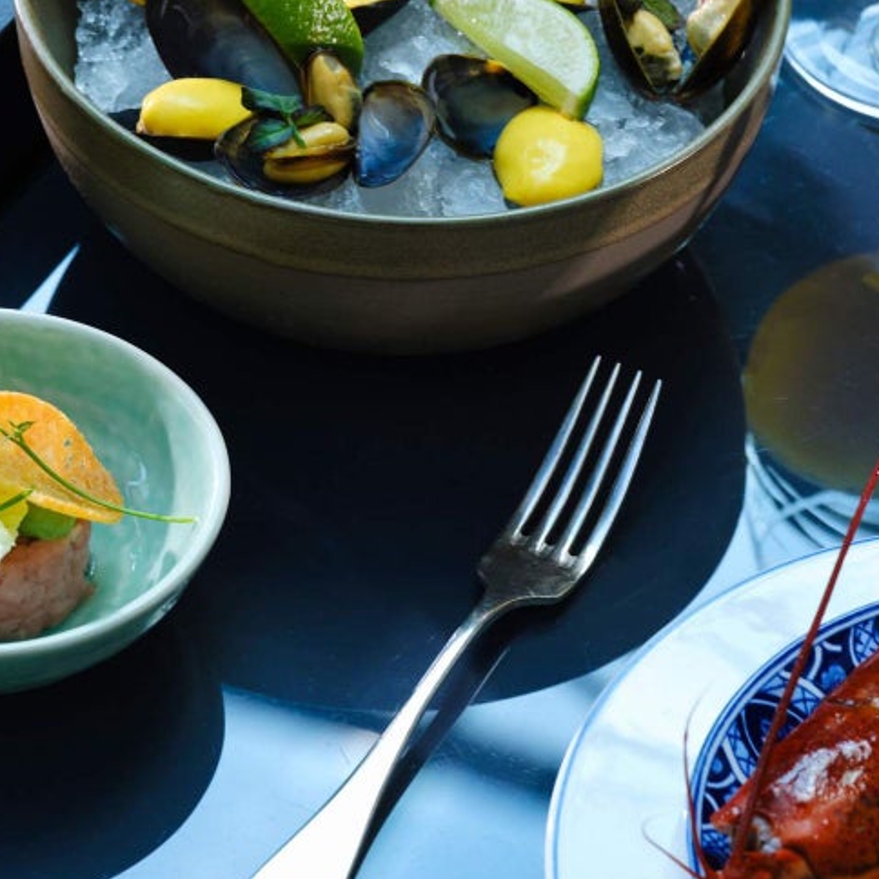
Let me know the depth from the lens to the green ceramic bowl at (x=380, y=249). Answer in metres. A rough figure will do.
Maybe 0.81 m.
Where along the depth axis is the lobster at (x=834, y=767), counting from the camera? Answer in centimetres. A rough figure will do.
74 cm or so.
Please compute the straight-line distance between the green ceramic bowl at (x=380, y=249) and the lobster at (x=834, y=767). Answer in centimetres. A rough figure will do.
They're about 16 cm apart.
